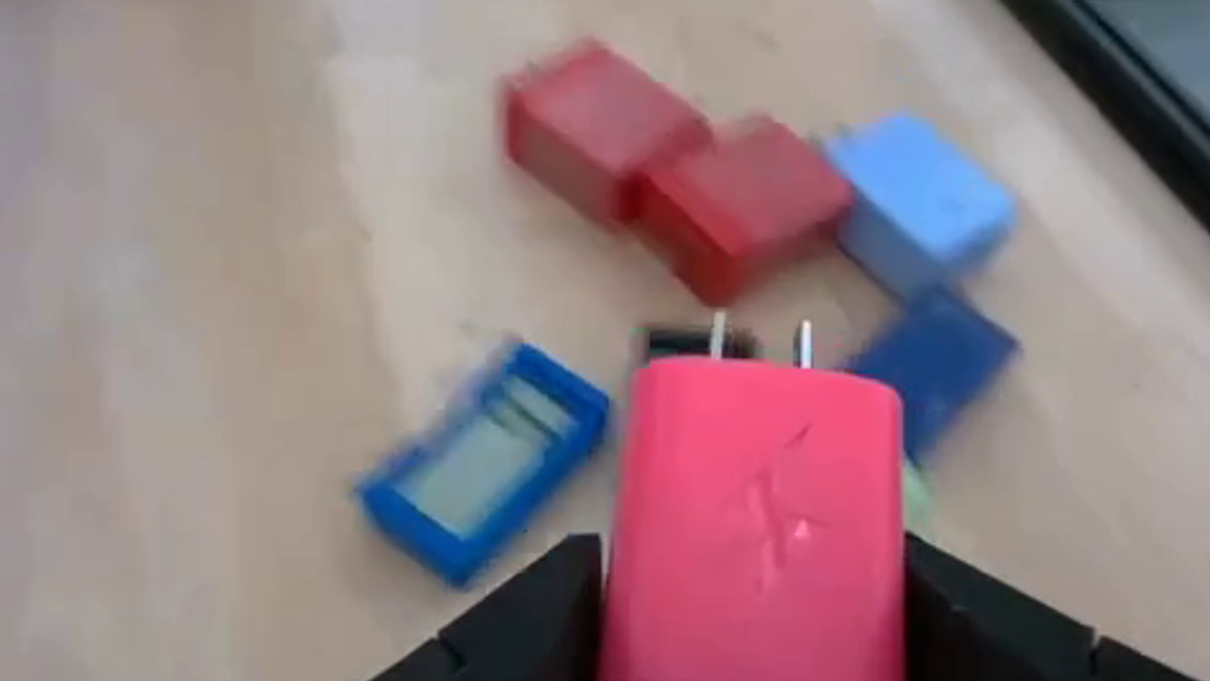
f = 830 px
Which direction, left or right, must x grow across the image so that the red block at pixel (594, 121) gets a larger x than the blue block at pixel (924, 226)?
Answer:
left
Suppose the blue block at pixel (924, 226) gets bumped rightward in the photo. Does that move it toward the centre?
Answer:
no
